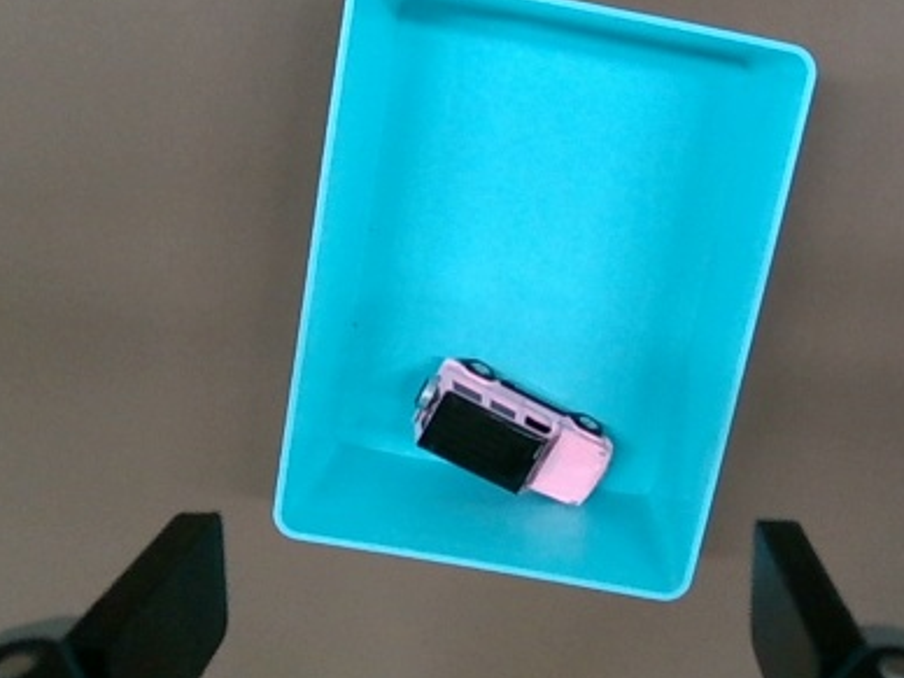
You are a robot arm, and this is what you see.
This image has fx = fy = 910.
How big is the sideways gap from the hand to the bin at pixel (679, 325), and which way? In centimetres, please. A rough figure will do.
9 centimeters to the right

Am I, at my fingertips, closer than 20 centimeters to the jeep at pixel (511, 436)? Write 1 for yes and 0 for no.
0

